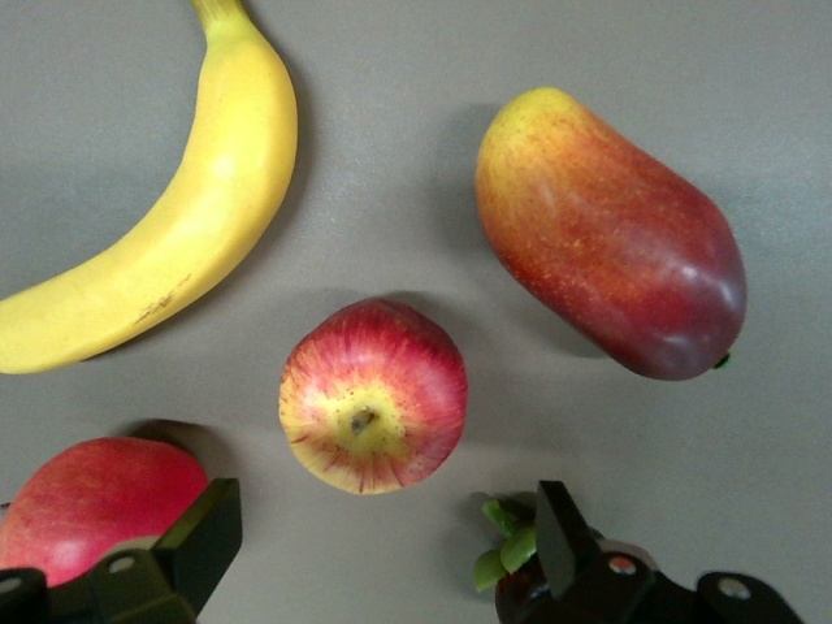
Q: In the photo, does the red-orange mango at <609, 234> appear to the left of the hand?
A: no
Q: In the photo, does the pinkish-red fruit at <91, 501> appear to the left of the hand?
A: yes
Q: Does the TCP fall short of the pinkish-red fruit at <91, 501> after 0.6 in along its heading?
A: yes
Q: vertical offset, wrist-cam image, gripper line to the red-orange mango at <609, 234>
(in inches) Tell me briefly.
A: Looks like 3.5 in up.
